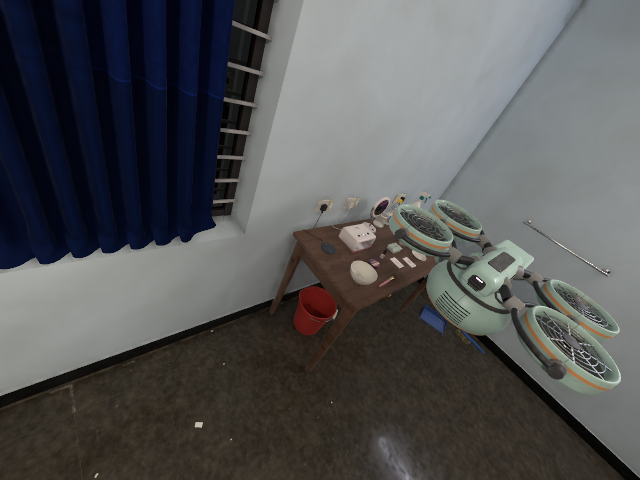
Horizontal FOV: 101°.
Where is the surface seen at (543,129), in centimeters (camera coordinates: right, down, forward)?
(169.6, -83.8, 200.7)

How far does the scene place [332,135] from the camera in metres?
1.232

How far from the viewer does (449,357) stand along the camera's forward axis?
2268 mm

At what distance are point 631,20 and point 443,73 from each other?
4.482 ft

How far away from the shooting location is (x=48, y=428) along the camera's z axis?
1130mm

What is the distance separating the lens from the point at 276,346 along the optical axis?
1.781 m

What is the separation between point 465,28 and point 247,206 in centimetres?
136.1

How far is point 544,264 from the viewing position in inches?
83.83

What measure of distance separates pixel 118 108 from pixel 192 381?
1.353m

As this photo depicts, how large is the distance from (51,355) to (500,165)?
3099mm

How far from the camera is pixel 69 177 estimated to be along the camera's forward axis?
2.585 feet

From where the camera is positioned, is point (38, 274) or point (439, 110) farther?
point (439, 110)

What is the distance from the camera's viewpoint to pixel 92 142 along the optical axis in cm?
75.3

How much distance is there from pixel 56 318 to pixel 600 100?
3.237m

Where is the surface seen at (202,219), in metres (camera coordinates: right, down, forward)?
(-0.549, -0.096, 1.237)

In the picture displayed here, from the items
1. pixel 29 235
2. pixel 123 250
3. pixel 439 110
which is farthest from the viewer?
pixel 439 110

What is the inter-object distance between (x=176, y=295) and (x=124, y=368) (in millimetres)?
502

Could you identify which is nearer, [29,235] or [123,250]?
[29,235]

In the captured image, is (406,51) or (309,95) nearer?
(309,95)

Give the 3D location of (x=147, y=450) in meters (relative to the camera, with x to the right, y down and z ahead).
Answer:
(-0.774, 0.944, 1.187)

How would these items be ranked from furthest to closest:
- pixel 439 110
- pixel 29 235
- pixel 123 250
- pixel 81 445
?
pixel 439 110, pixel 81 445, pixel 123 250, pixel 29 235

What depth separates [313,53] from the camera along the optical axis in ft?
3.021

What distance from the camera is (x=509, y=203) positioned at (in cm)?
223.7
